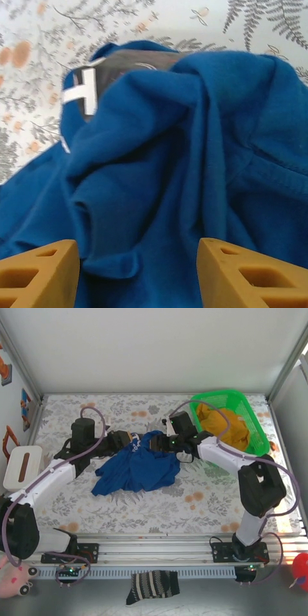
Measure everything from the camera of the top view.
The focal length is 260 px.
**Question:** In this image, is the white tag at (83, 89) less than 170 mm from the tips of the fingers?
Options: Yes | No
**Answer:** Yes

